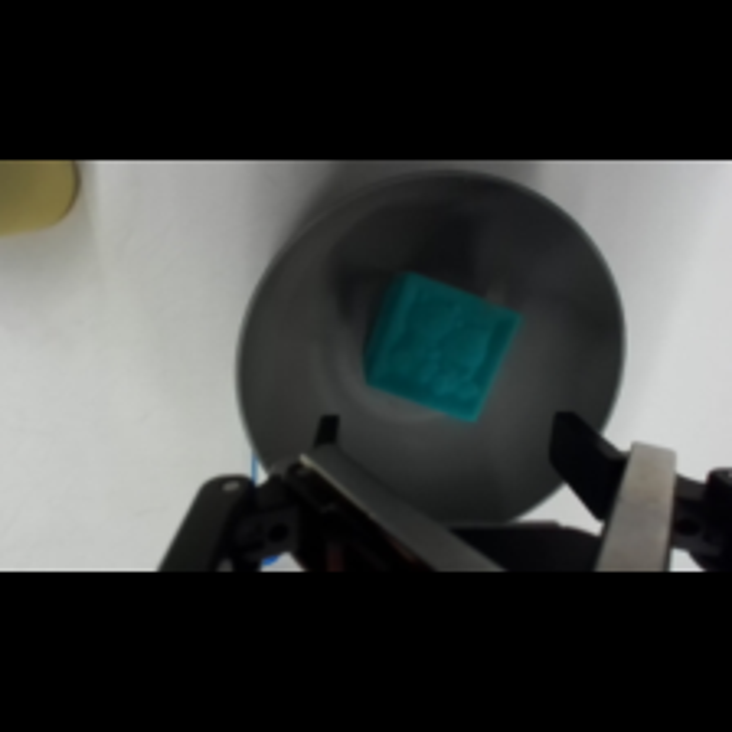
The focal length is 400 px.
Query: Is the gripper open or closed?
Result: It is open.
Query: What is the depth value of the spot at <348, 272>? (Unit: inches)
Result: 8.5
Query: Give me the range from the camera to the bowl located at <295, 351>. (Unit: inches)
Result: 8.4
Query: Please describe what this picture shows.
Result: A robotic gripper is positioned over a dark grey round bowl containing a teal block, on a white surface with part of a yellowish object visible at the upper left.
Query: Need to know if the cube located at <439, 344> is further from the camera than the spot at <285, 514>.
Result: Yes.
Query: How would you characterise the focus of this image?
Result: The image is somewhat blurry, with soft edges and little fine detail.
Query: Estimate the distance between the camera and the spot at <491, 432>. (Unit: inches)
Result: 9.4
